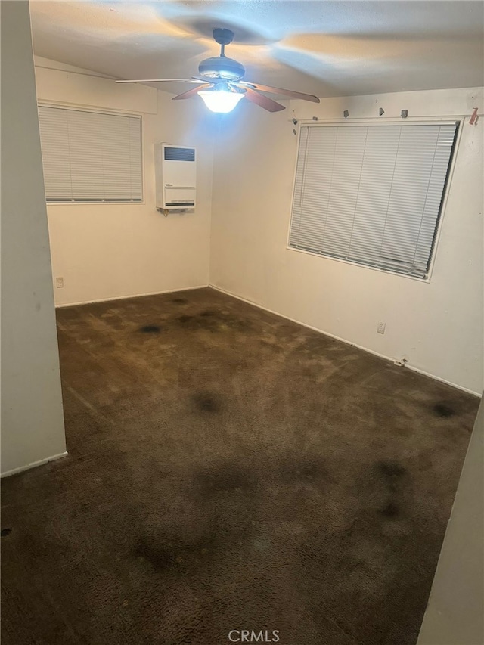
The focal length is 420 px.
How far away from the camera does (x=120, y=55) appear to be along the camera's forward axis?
3.45m

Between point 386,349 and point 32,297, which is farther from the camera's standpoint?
point 386,349

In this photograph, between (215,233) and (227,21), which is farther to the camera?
(215,233)

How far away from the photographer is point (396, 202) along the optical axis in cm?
381

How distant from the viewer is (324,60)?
2877mm

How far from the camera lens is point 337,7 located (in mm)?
1969

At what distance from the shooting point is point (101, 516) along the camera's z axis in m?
2.07

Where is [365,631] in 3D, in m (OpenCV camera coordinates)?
(0.49, 1.21, 1.63)

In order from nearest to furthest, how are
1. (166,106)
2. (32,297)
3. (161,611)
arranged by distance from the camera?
(161,611)
(32,297)
(166,106)

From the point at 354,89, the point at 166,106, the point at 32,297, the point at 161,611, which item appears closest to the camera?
the point at 161,611

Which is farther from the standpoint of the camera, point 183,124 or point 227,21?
point 183,124

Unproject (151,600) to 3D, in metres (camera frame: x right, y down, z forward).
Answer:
(-0.37, 1.13, 1.68)

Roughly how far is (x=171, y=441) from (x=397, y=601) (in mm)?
1492

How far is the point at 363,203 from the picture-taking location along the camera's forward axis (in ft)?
13.3

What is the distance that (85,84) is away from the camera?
4305 millimetres

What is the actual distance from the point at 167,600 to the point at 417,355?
10.0 feet

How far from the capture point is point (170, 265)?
18.4ft

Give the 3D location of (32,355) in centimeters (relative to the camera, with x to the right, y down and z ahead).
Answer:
(-109, 17, 216)

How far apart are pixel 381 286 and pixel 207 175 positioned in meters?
2.90

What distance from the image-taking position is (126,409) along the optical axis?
9.71 ft

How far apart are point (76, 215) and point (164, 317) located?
1507 millimetres

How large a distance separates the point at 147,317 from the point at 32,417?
2.55 metres

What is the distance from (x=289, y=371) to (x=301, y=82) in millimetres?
2546
